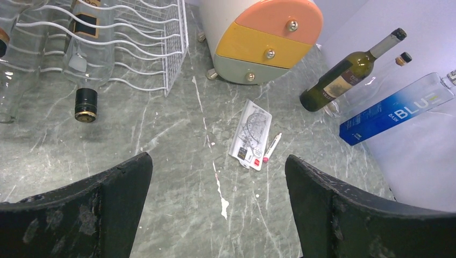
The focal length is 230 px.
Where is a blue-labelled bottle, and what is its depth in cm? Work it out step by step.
Position in the image: (398, 107)
Edges: (393, 94), (405, 120)
Apparent size = √((405 - 393)² + (120 - 94)²) = 29 px
Actual size ≈ 7.5 cm
Distance from the camera = focal length · actual size / apparent size = 230 · 7.5 / 29 = 59.5 cm
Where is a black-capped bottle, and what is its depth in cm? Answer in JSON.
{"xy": [86, 64], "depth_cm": 36.2}
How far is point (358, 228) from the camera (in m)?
0.064
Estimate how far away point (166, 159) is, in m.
0.425
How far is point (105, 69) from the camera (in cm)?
38.7
